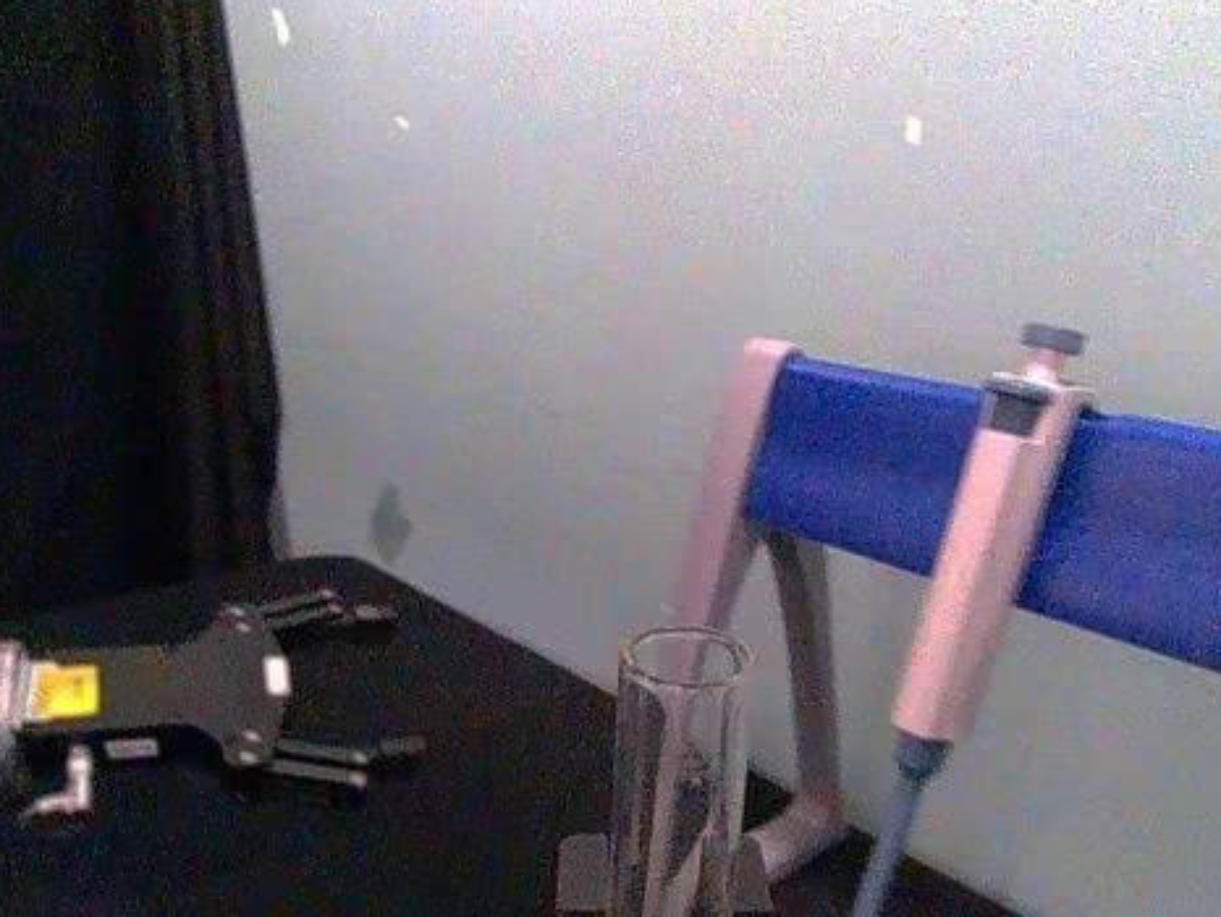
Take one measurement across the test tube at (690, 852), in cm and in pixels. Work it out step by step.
True size ≈ 1.5 cm
Endpoints: (615, 849), (733, 854)
Size in pixels = √((733 - 615)² + (854 - 849)²) = 118 px
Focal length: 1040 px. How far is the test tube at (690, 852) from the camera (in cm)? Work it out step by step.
Distance = focal length · true size / size in pixels = 1040 · 1.5 / 118 = 13.2 cm
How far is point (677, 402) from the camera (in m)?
0.614
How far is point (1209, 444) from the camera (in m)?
0.303
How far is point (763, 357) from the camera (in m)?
0.421
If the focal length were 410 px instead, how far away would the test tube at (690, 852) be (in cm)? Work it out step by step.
Distance = focal length · true size / size in pixels = 410 · 1.5 / 118 = 5.2 cm
